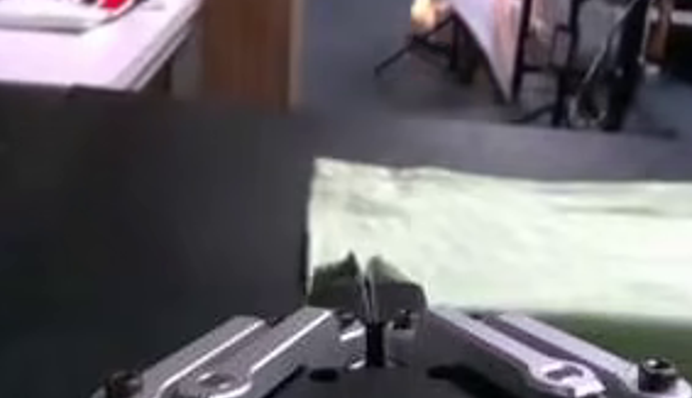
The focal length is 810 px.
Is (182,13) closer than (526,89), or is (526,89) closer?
(182,13)

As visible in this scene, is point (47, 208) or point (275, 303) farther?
point (47, 208)

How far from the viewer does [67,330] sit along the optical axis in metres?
0.342

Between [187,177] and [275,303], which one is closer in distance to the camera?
[275,303]

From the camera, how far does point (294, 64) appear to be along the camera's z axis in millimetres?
1054

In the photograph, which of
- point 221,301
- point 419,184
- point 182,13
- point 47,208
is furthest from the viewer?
point 182,13

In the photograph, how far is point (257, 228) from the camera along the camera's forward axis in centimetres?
43.7

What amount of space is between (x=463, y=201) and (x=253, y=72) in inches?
27.29

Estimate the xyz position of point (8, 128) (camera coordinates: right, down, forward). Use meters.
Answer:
(-0.225, -0.047, 0.528)

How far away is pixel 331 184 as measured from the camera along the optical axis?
1.584ft

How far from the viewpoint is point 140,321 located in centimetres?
35.3

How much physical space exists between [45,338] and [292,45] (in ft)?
2.451

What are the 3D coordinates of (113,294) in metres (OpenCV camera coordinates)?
(-0.106, 0.043, 0.371)

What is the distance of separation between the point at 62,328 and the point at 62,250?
66mm

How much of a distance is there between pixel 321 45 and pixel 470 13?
34.91 inches

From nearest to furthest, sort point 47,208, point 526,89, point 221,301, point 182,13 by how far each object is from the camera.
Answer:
point 221,301, point 47,208, point 182,13, point 526,89

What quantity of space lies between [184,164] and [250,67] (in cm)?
64.0

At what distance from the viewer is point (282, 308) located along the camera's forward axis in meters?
0.372

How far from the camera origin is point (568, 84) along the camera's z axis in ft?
8.013

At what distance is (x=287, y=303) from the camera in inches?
14.85

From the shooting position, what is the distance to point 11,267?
38.1cm

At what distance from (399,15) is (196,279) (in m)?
4.198

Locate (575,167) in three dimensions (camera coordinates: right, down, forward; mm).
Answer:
(156, -22, 551)
